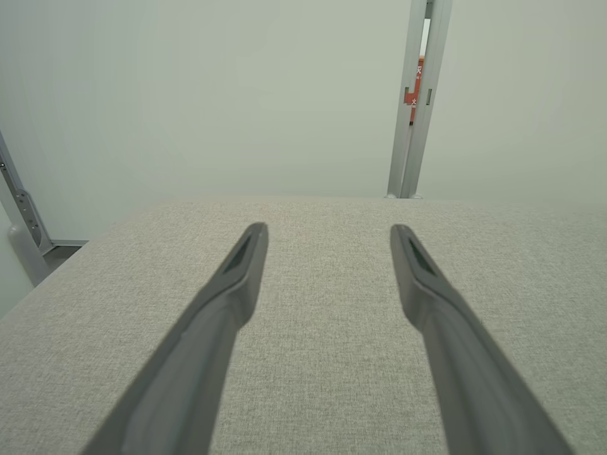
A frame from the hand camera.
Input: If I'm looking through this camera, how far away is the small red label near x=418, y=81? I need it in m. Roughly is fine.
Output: 0.66 m
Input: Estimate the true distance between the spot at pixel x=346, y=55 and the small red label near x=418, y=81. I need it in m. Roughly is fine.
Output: 0.17 m
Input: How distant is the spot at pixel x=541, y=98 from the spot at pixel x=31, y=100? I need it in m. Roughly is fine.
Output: 1.20 m
